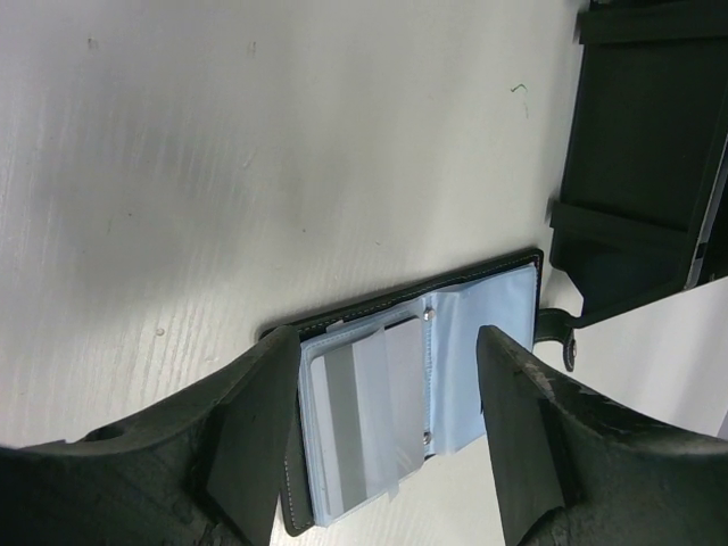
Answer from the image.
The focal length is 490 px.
the surface at 505,212 or the surface at 195,189 in front = The surface at 195,189
the surface at 329,420 camera depth = 203 millimetres
the surface at 137,269 z-depth = 157 millimetres
